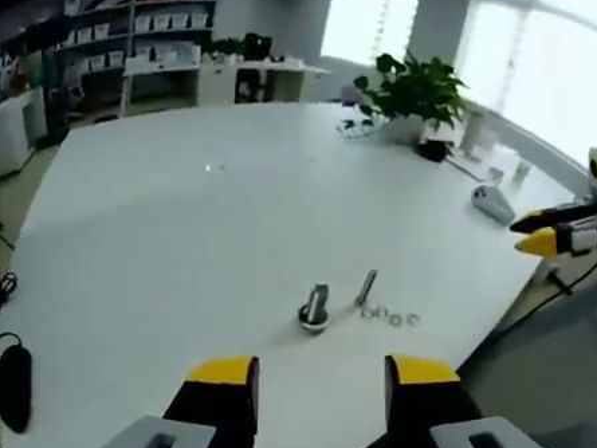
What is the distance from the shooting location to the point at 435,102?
848 millimetres

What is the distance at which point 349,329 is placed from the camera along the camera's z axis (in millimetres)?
332

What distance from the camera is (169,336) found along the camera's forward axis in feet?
0.95

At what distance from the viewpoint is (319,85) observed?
339.2 centimetres

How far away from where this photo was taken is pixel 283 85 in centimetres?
349.9

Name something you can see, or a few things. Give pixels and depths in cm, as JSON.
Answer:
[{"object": "white table", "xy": [192, 227], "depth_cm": 45.0}, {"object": "grey controller", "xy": [491, 205], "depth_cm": 62.8}, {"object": "potted plant", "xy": [413, 89], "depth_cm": 83.9}, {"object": "threaded stud", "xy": [314, 305], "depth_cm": 30.1}, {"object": "loose bolt", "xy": [365, 287], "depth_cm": 34.5}]

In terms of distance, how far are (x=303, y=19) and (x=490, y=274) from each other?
4.93 meters

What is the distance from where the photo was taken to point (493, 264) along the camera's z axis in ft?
1.54

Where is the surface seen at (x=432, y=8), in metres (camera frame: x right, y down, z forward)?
(1.252, -2.124, 1.952)

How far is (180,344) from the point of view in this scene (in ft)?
0.93

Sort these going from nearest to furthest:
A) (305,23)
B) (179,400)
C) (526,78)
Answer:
(179,400) → (526,78) → (305,23)

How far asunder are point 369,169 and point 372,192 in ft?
0.43

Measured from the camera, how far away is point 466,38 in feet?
6.03

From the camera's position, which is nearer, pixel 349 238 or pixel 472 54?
pixel 349 238

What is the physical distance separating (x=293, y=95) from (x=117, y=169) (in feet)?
10.62

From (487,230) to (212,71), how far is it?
2.87m

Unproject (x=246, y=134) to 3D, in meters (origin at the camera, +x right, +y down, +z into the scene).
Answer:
(-0.160, -0.269, 0.823)

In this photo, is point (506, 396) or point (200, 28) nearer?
point (506, 396)
